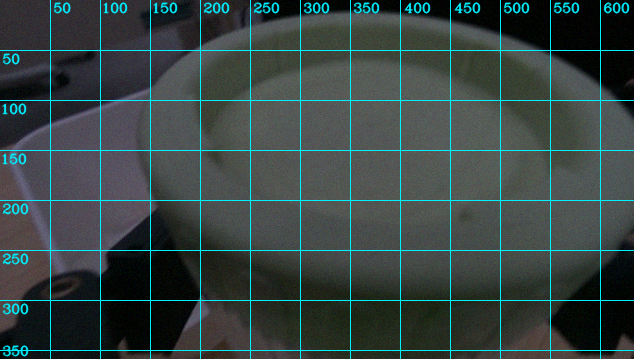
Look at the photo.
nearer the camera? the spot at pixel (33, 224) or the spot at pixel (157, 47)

The spot at pixel (33, 224).

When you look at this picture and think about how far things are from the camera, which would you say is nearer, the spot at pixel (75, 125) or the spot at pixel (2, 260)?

The spot at pixel (75, 125).

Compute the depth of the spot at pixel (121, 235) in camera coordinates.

Approximately 23.8 centimeters.

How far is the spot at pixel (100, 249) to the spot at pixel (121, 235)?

Approximately 1.8 centimeters.

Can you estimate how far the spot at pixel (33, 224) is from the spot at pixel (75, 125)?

Approximately 11.3 centimeters.

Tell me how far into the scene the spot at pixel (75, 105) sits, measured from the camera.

Approximately 149.5 centimeters.

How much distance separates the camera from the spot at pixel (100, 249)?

Approximately 22.2 centimeters.

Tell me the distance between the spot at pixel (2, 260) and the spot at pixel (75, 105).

Approximately 160.6 centimeters.

